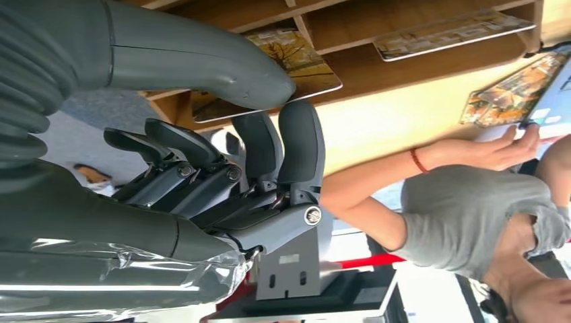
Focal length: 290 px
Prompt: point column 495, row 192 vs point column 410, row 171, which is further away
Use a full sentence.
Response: As for point column 495, row 192 and point column 410, row 171, the farther away is point column 495, row 192.

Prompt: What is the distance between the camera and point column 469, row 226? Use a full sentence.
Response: From where the picture was taken, point column 469, row 226 is about 596 millimeters away.

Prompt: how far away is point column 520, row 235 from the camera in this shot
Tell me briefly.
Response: The depth of point column 520, row 235 is 597 millimeters.

